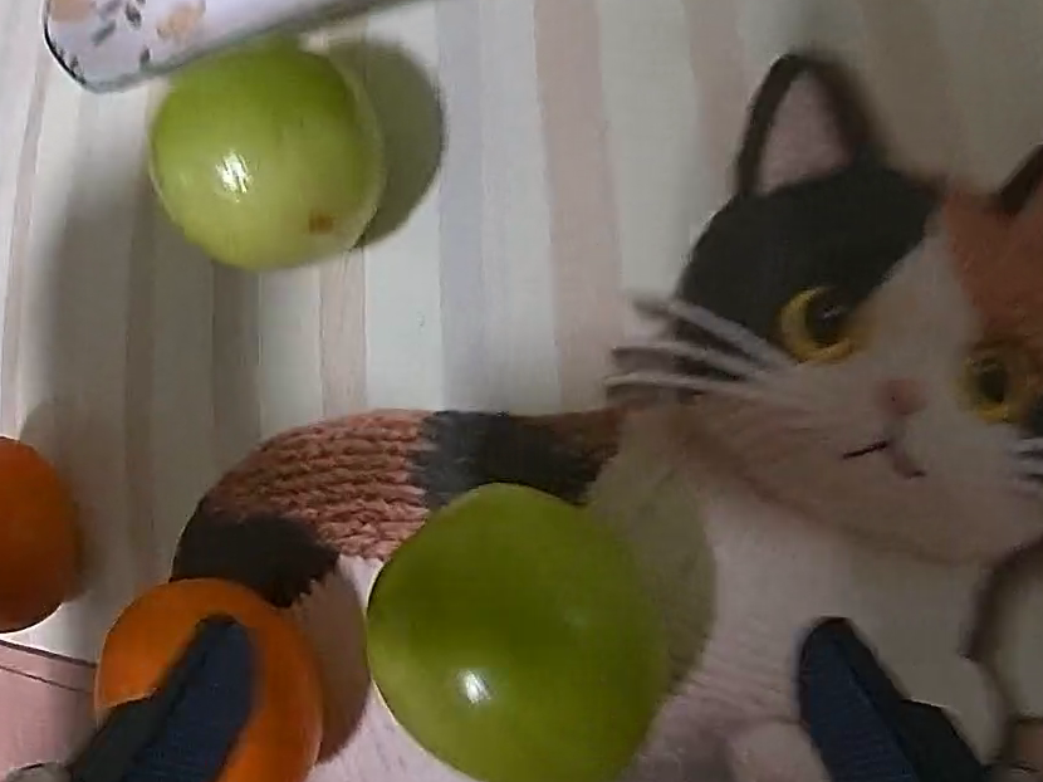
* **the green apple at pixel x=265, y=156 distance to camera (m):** 0.15
